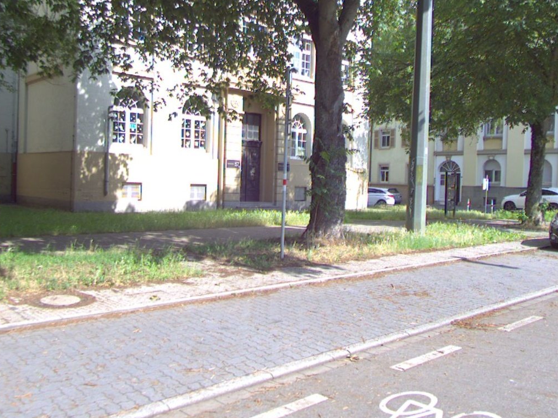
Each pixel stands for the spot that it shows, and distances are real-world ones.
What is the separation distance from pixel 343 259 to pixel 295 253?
0.87 metres

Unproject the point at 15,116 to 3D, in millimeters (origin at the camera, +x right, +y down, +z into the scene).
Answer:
(-12083, -4089, 24047)

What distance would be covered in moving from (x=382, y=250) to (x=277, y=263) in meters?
2.87

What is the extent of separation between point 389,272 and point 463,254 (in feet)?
10.5

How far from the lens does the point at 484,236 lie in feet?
47.2

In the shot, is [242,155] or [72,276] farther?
[242,155]

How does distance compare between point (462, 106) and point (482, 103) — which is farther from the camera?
point (462, 106)

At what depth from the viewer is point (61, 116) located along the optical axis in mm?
20675

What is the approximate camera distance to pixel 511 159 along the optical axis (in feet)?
136

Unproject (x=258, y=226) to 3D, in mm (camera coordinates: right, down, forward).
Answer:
(-590, 463, 14794)

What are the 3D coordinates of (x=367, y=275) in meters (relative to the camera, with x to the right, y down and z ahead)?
(1.39, 1.01, 8.90)

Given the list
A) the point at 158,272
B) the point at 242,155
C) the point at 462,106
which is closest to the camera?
the point at 158,272

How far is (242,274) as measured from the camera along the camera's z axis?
8.19 m

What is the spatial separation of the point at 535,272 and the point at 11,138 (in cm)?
2218

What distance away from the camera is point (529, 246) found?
13.7 m

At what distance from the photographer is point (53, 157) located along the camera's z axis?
21.1 m

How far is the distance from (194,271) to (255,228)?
6.41 m

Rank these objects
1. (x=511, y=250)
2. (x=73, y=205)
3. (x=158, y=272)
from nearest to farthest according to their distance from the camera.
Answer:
(x=158, y=272) < (x=511, y=250) < (x=73, y=205)

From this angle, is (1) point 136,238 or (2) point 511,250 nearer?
(1) point 136,238

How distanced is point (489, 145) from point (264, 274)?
3875 cm

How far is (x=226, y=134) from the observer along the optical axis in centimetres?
2434

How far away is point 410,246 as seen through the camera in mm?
11960

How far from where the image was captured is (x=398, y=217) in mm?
22864
